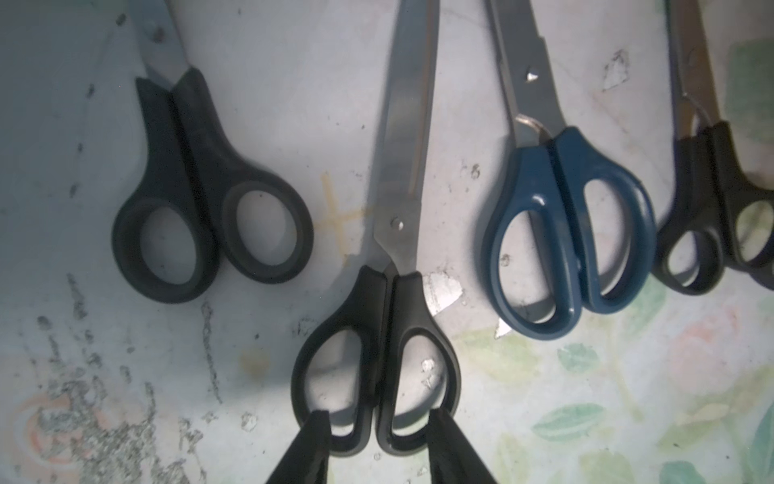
What move in the gripper's own frame would carry the fingertips to the black scissors near x=197, y=178?
Left 6.1 centimetres, up 6.9 centimetres and forward 3.1 centimetres
